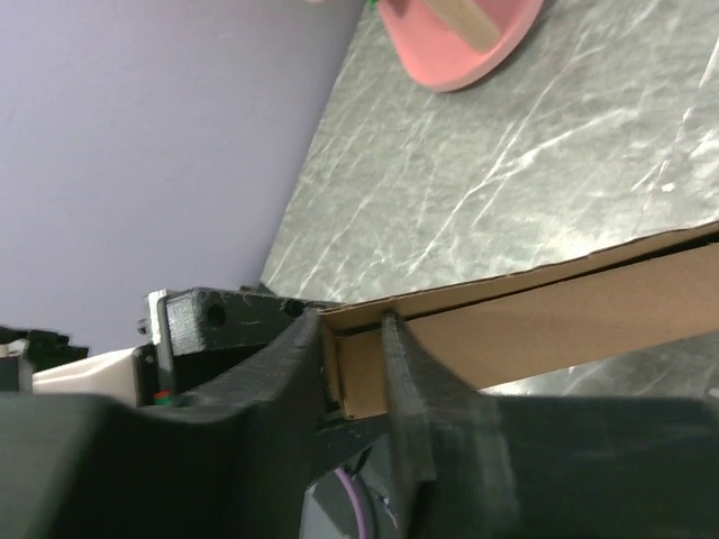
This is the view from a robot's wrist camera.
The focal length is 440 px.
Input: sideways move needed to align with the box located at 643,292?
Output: Roughly 9.8cm right.
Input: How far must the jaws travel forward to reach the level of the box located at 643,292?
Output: 0.7cm in the pointing direction.
